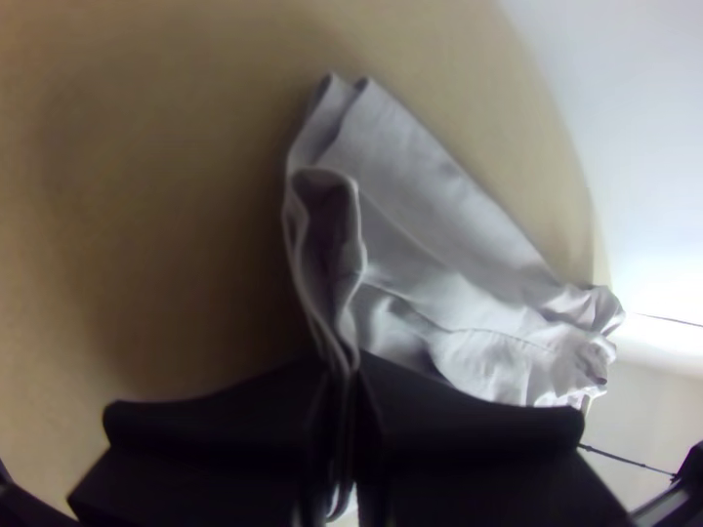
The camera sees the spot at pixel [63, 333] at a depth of eight centimetres.
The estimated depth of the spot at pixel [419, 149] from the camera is sixteen centimetres.
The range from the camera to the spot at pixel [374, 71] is sixteen centimetres.
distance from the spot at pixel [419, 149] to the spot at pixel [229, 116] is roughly nine centimetres
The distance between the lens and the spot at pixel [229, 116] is twelve centimetres.
